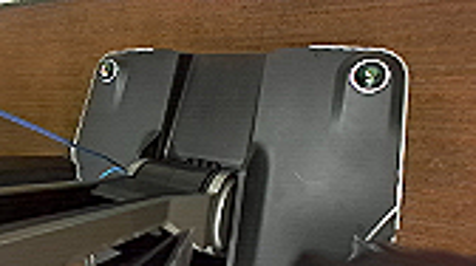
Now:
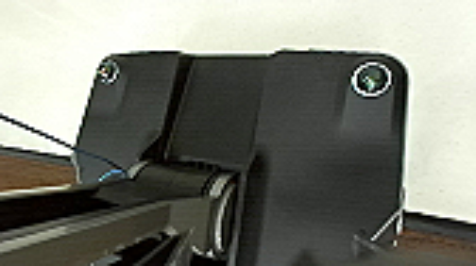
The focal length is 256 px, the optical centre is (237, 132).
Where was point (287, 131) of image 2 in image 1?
[286, 128]
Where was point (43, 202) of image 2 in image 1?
[43, 197]
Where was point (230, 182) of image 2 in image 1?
[230, 178]
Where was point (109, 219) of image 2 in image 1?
[107, 213]
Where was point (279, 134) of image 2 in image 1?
[277, 131]
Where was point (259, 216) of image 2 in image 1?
[257, 213]
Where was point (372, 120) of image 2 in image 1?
[370, 117]
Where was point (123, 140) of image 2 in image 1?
[123, 137]
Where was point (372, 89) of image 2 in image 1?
[370, 86]
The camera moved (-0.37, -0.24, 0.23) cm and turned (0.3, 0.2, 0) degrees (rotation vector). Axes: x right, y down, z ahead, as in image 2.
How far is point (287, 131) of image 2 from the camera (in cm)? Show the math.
Same point in image 1: (286, 128)
Lens distortion: small
With the camera's turn undone = (286, 128) rotated by (-0.3, -0.2, 0) degrees = (285, 129)
Shift in x = 285 - 287 = -2 px, too small to triangulate
Depth by eye: about 42.9 cm
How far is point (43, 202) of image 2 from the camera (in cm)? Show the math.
Same point in image 1: (43, 197)
Lens distortion: small
With the camera's turn undone = (43, 197) rotated by (-0.3, -0.2, 0) degrees = (41, 199)
Shift in y = 199 - 202 = -3 px, too small to triangulate
Depth by eye: about 24.8 cm
